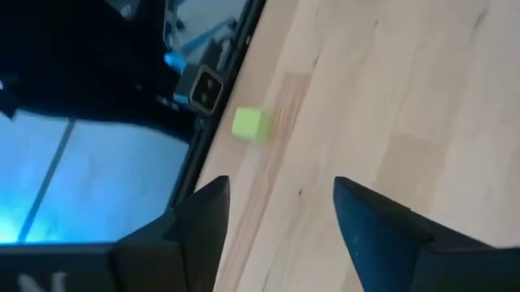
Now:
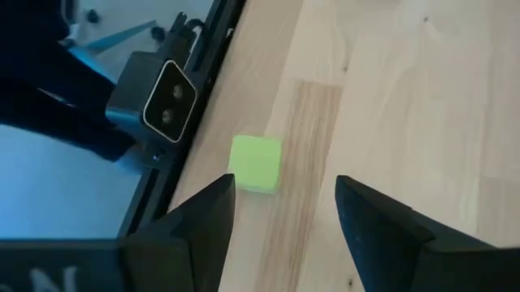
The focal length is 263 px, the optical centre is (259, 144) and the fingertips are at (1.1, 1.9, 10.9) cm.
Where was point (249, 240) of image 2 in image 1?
[247, 170]
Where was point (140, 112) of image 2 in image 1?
[189, 95]
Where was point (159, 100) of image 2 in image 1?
[200, 87]
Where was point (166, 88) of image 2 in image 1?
[203, 81]
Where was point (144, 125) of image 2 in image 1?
[192, 102]
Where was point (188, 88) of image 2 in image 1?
[216, 81]
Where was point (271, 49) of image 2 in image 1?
[271, 52]
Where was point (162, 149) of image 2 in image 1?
[204, 116]
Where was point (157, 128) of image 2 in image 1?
[200, 104]
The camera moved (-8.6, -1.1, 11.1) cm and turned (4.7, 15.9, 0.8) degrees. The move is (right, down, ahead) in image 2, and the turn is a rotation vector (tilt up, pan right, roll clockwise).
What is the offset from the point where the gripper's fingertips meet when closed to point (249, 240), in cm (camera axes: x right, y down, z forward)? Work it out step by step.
Same point in image 1: (247, 170)
Lens distortion: small
With the camera's turn undone = (247, 170) rotated by (-4.7, -15.9, -0.8) degrees = (171, 195)
Disparity in x = 171 - 249 = -78 px
Pixels from centre = 171 - 259 = -88 px
Depth = (focal length × move right - pixels from centre × move ahead) / disparity = (263 × (-8.6) - (-88) × 11.1) / (-78) = (-2261.8 - (-976.8)) / (-78) = -1285 / (-78) = 16.5 cm
Right of the camera = (x - centre x) × depth / focal length = (249 - 259) × 16.5 / 263 = -0.6 cm
Down from the camera = (y - centre y) × depth / focal length = (240 - 144) × 16.5 / 263 = 6.0 cm
Offset = (right, down, depth) - fingertips = (-0.6, 6.0, 16.5) - (1.1, 1.9, 10.9) = (-1.7, 4.1, 5.6) cm
Between the fingers? no
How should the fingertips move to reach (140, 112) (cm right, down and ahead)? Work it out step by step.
Same point in image 1: (189, 95)
Lens distortion: small
With the camera's turn undone = (189, 95) rotated by (-4.7, -15.9, -0.8) degrees = (103, 114)
Disparity in x = 103 - 140 = -37 px
Pixels from centre = 103 - 259 = -156 px
Depth = (focal length × move right - pixels from centre × move ahead) / disparity = (263 × (-8.6) - (-156) × 11.1) / (-37) = (-2261.8 - (-1731.6)) / (-37) = -530.2 / (-37) = 14.3 cm
Right of the camera = (x - centre x) × depth / focal length = (140 - 259) × 14.3 / 263 = -6.5 cm
Down from the camera = (y - centre y) × depth / focal length = (112 - 144) × 14.3 / 263 = -1.7 cm
Offset = (right, down, depth) - fingertips = (-6.5, -1.7, 14.3) - (1.1, 1.9, 10.9) = (-7.6, -3.6, 3.4) cm
Between the fingers? no
